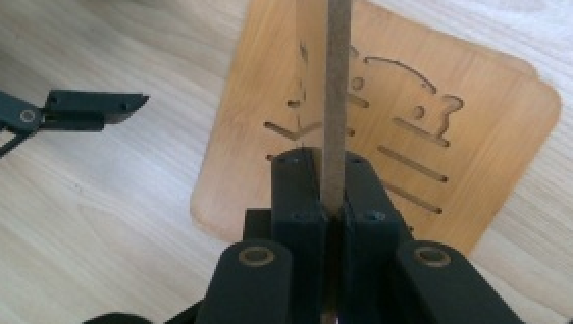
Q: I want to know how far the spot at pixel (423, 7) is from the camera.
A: 202 millimetres
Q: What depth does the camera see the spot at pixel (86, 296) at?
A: 285 millimetres
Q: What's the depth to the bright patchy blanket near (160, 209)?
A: not found
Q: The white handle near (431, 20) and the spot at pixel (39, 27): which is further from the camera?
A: not in frame
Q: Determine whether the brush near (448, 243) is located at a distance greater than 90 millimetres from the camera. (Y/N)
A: no brush in this image
